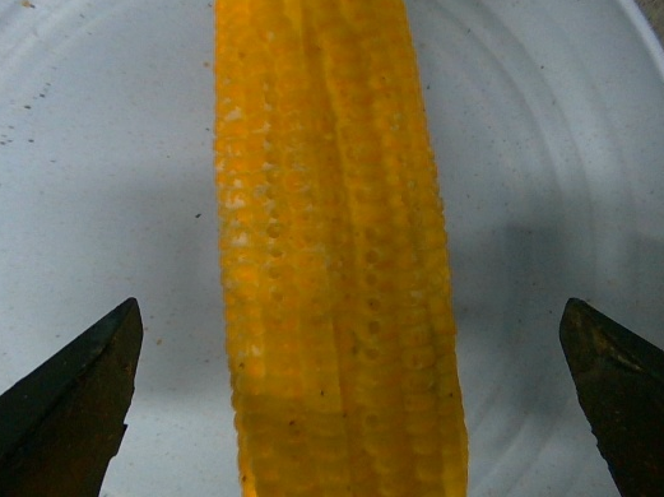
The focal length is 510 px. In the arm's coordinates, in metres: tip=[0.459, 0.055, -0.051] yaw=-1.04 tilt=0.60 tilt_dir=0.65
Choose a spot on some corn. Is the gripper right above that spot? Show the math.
Corn: pixel (348, 408)
Going straight down, the gripper lands at: (339, 311)
Error right in the image ≈ 0.001 m
Error up in the image ≈ -0.016 m
Image right, in the arm's axes = (cos(yaw), sin(yaw)) = (cos(-1.04), sin(-1.04)) = (0.506, -0.862)
Image up, in the arm's axes = (-sin(yaw), cos(yaw)) = (0.862, 0.506)
Move = error right × image right + error up × image up = 0.001 × (0.506, -0.862) + (-0.016) × (0.862, 0.506) = (-0.013, -0.009) m
Target = tip + move = (0.459, 0.055) + (-0.013, -0.009) = (0.446, 0.046) m
Distance to move = √((-0.013)² + (-0.009)²) = 0.016 m
Lined up (within 0.02 m)? 0.016 < 0.02, so yes
